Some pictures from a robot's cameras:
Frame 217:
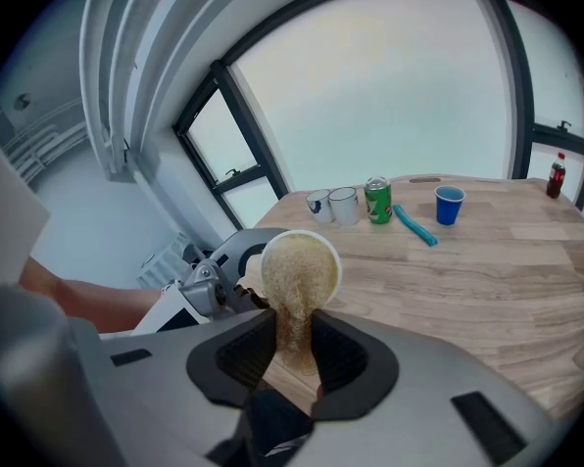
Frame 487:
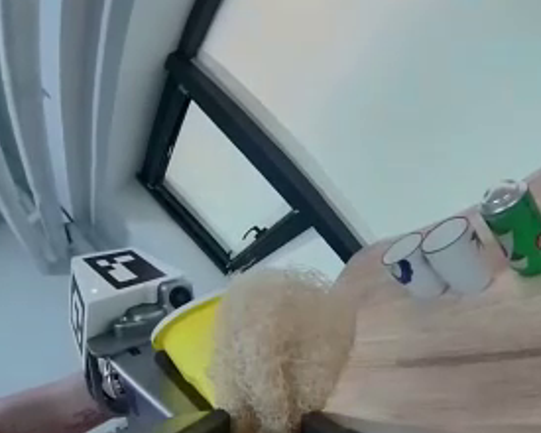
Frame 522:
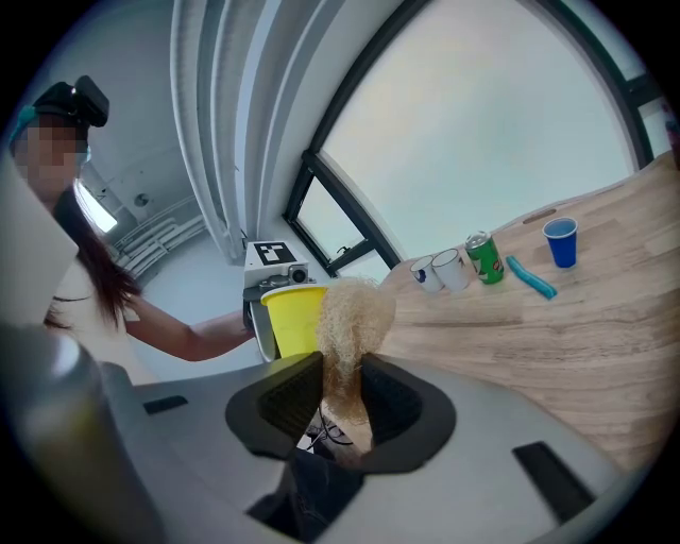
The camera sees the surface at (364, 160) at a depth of 91 cm.
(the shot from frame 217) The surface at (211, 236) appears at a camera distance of 180 cm.
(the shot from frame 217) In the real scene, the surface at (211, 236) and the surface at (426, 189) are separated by 208 cm, point to point.
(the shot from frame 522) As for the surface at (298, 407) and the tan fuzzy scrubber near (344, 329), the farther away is the tan fuzzy scrubber near (344, 329).
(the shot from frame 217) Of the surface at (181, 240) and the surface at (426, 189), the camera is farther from the surface at (181, 240).
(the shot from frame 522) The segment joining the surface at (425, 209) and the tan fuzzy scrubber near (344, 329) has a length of 101 cm.
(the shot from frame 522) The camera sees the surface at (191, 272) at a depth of 196 cm.
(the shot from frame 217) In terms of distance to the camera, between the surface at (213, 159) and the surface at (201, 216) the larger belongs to the surface at (201, 216).
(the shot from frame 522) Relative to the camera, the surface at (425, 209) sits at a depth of 86 cm.
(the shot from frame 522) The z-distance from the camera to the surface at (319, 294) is 12 cm.
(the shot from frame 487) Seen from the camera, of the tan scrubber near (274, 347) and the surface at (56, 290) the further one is the surface at (56, 290).
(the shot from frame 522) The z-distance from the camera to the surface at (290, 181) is 131 cm.
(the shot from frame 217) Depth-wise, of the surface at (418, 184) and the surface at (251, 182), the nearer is the surface at (418, 184).
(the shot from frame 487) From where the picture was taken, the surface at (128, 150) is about 153 cm away.
